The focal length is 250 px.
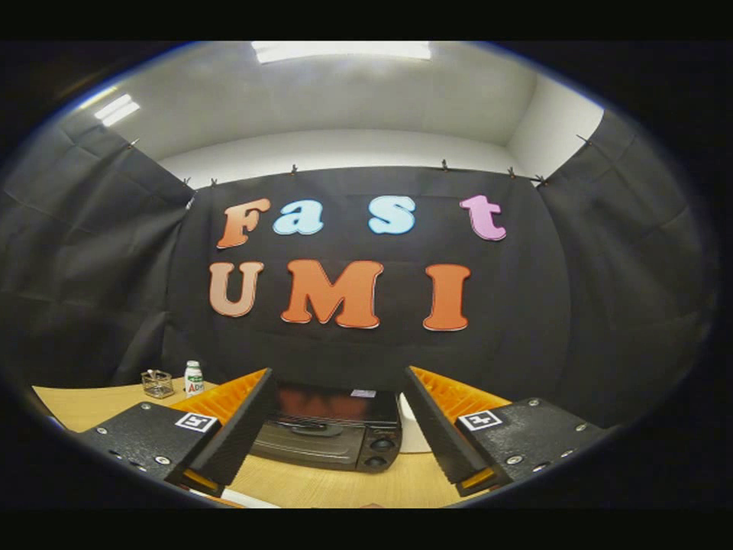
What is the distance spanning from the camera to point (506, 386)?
2.542ft

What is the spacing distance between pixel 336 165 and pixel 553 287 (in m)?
1.822

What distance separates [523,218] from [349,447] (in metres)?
1.167

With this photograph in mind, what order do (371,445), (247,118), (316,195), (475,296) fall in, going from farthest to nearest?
(247,118) → (316,195) → (475,296) → (371,445)

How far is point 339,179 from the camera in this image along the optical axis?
1077mm

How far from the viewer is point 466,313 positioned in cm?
87.1

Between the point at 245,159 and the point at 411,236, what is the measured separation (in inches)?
76.61

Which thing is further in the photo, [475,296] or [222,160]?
[222,160]

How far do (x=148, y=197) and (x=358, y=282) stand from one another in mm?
1150

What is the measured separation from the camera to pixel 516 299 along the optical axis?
865mm

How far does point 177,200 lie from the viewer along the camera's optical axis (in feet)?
3.347

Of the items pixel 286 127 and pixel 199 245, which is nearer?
pixel 199 245

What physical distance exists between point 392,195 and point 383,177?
0.123 meters

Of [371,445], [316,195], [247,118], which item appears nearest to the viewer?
[371,445]

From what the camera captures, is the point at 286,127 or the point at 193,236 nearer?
the point at 193,236

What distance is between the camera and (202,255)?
39.58 inches

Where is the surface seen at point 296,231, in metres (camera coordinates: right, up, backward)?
(-0.291, 0.215, -1.010)

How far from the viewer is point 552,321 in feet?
2.676

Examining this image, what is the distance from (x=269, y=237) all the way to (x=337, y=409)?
2.836 feet

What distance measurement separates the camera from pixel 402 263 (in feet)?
3.079

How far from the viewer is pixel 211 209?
1088 millimetres

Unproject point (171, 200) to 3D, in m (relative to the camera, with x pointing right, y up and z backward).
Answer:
(-1.025, 0.480, -0.978)

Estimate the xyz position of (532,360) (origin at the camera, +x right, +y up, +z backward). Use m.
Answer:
(0.682, -0.380, -0.786)
